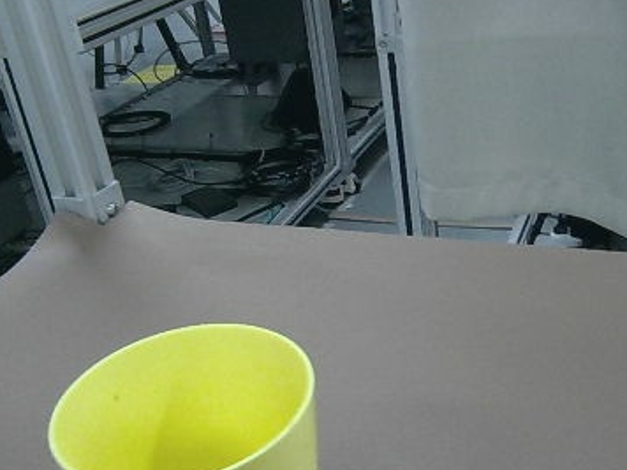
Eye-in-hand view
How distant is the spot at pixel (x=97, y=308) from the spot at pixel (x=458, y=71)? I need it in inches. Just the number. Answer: 24.5
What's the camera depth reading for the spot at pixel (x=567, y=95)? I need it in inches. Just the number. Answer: 38.0
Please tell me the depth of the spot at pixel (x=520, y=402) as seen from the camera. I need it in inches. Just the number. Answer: 14.6
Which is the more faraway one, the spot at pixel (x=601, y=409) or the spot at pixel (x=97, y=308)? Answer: spot at pixel (x=97, y=308)
